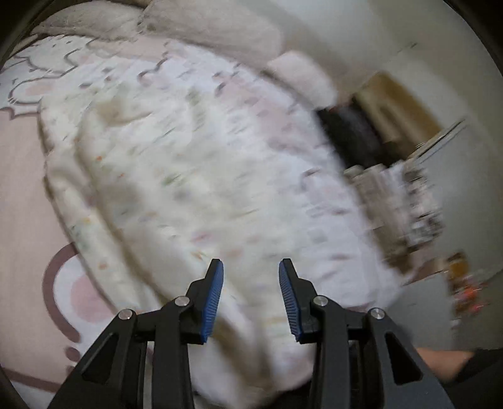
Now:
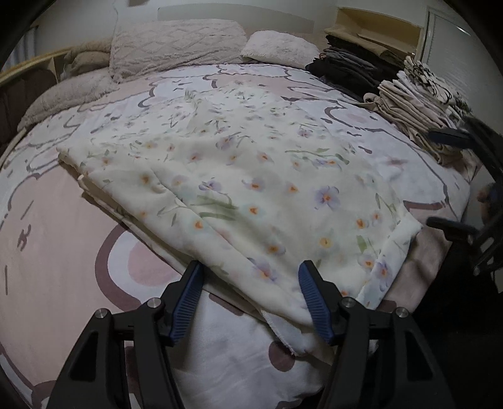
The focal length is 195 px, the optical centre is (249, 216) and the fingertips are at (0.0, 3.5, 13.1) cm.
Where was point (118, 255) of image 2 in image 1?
[65, 278]
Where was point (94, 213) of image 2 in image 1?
[48, 216]
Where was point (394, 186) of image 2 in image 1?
[325, 285]
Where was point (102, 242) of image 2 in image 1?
[51, 257]
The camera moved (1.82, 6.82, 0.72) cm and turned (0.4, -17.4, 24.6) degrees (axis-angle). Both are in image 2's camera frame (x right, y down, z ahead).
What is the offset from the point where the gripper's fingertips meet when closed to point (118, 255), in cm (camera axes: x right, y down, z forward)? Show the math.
In image 1: (65, 278)
Lens distortion: too large to triangulate
Depth ≈ 11.3 cm
Right of the camera ≈ -9.3 cm
Down from the camera ≈ 2.8 cm
Offset = (right, down, depth) - fingertips = (-9.3, 2.8, 11.3) - (0.0, 3.5, 13.1) = (-9.3, -0.7, -1.8) cm
Between the fingers? no
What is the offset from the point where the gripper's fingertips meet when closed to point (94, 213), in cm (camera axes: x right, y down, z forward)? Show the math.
In image 1: (48, 216)
Lens distortion: too large to triangulate
Depth ≈ 13.5 cm
Right of the camera ≈ -14.1 cm
Down from the camera ≈ -0.3 cm
Offset = (right, down, depth) - fingertips = (-14.1, -0.3, 13.5) - (0.0, 3.5, 13.1) = (-14.1, -3.8, 0.4) cm
Between the fingers? no
